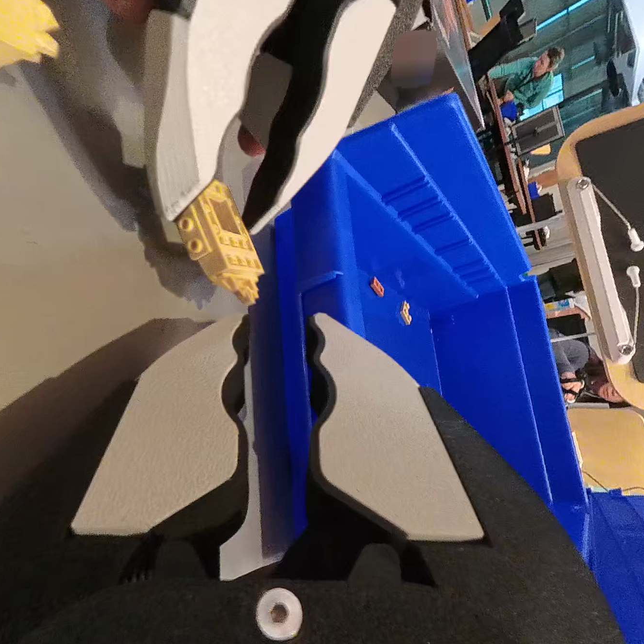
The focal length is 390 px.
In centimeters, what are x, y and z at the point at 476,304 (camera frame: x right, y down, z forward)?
(15.2, -1.4, 41.4)

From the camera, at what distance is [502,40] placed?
3.252 m

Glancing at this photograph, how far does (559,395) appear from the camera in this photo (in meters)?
0.366

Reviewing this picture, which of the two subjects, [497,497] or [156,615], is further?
[497,497]

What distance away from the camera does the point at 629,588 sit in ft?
0.812

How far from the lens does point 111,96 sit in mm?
149

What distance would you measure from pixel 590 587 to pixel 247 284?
0.410 feet

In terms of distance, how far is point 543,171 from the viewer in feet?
17.753

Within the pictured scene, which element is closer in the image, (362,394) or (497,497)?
(497,497)

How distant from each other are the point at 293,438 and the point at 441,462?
109 millimetres

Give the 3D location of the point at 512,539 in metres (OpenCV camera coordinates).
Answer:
(0.030, 0.036, 0.065)

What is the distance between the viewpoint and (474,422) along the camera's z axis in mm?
393

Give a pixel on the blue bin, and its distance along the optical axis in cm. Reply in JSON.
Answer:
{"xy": [393, 231], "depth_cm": 25.9}

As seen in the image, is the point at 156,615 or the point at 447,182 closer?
the point at 156,615

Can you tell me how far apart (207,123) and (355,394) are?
88 mm

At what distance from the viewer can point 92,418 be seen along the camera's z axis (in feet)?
0.252

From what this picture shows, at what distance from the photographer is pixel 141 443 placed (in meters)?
0.073

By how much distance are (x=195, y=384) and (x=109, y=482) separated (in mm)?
30
